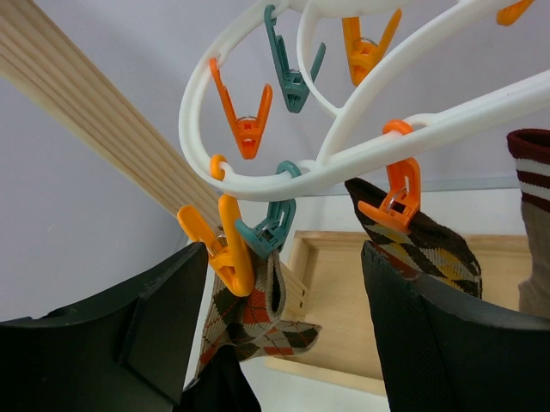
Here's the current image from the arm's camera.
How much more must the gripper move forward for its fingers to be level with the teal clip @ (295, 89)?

9.4 centimetres

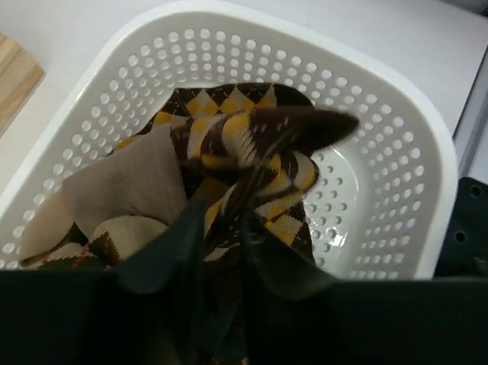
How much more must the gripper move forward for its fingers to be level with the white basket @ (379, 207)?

7.0 centimetres

